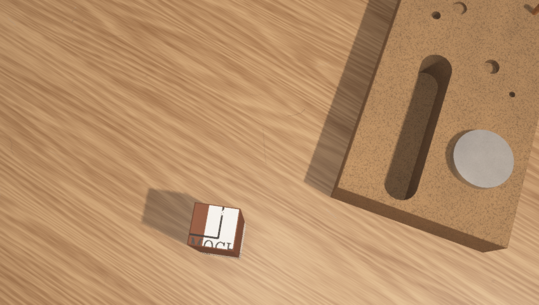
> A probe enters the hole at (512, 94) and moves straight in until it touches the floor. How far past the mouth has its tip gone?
5 millimetres.
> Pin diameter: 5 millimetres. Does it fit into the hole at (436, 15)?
Yes.
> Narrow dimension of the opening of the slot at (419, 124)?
26 millimetres.
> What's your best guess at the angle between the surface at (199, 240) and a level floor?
0 degrees.
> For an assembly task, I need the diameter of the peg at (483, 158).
47 millimetres.
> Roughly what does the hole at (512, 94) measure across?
5 millimetres.
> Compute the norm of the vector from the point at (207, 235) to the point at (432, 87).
250 millimetres.
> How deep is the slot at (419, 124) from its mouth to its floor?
36 millimetres.
